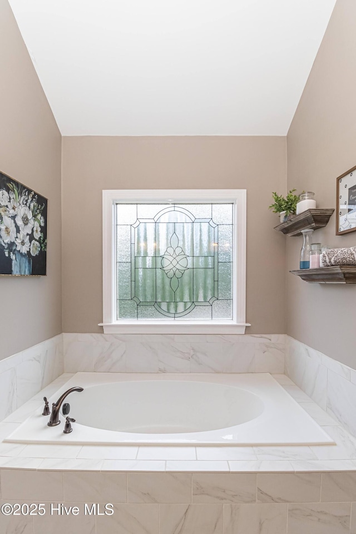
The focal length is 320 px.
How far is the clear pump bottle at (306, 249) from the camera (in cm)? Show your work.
Opposite edges: (307, 229), (303, 269)
Real span ≈ 25.3 cm
Apparent span = √((307 − 303)² + (269 − 229)²) = 40 px
Depth = focal length × real span ÷ apparent span = 320 × 25.3 ÷ 40 = 202.4 cm
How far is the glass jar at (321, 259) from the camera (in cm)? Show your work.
Opposite edges: (327, 246), (320, 266)
Real span ≈ 12.3 cm
Apparent span = √((327 − 320)² + (266 − 246)²) = 21 px
Depth = focal length × real span ÷ apparent span = 320 × 12.3 ÷ 21 = 187.4 cm
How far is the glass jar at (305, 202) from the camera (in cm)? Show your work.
Opposite edges: (313, 192), (296, 214)
Real span ≈ 17.2 cm
Apparent span = √((313 − 296)² + (214 − 192)²) = 28 px
Depth = focal length × real span ÷ apparent span = 320 × 17.2 ÷ 28 = 196.6 cm
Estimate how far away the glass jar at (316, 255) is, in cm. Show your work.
Opposite edges: (315, 243), (315, 268)
Real span ≈ 14.2 cm
Apparent span = 268 − 243 = 25 px
Depth = focal length × real span ÷ apparent span = 320 × 14.2 ÷ 25 = 181.8 cm
